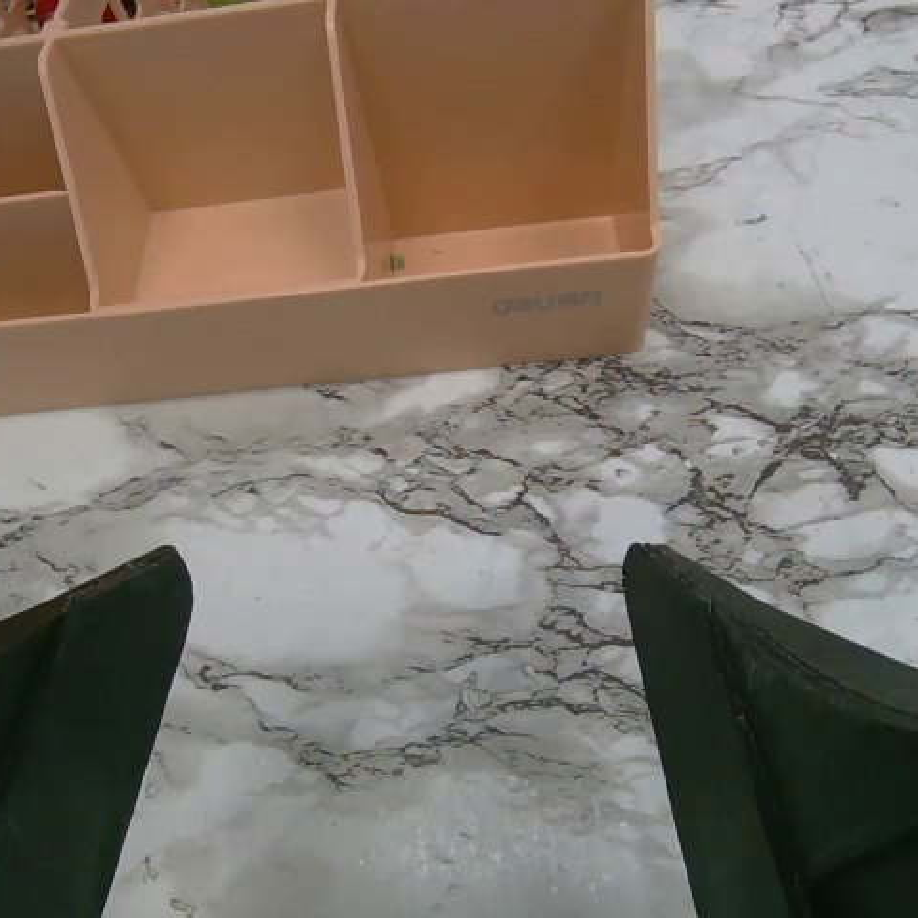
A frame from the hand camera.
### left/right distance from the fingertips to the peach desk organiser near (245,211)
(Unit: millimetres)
58 left

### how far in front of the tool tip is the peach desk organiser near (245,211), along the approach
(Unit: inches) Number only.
5.8

